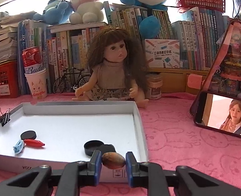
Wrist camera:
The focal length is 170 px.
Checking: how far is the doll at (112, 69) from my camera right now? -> Maybe 48.7 centimeters.
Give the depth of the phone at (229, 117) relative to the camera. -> Roughly 31.4 centimeters.
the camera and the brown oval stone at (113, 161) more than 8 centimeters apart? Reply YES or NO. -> YES
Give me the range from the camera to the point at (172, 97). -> That's 54.4 centimeters.
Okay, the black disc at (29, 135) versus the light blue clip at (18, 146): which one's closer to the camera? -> Going with the light blue clip.
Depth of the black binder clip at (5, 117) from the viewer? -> The black binder clip at (5, 117) sits about 31.9 centimeters away.
